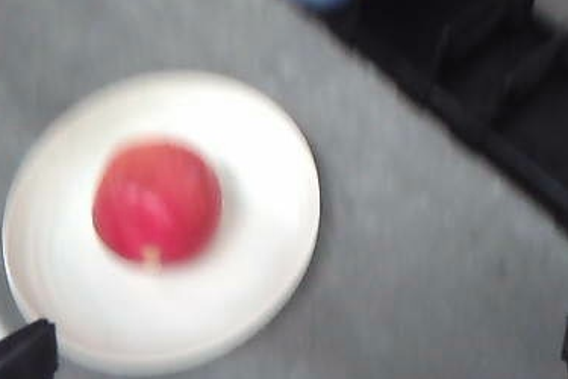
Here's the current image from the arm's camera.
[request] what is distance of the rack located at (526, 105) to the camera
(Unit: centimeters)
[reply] 48.3 cm.
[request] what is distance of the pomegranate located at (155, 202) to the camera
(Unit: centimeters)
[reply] 38.6 cm.
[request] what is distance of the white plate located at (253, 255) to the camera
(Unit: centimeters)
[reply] 44.4 cm.
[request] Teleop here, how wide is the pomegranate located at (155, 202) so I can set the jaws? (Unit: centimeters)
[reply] 7.3 cm.
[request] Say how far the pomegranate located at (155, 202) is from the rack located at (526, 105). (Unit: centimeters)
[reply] 26.7 cm.
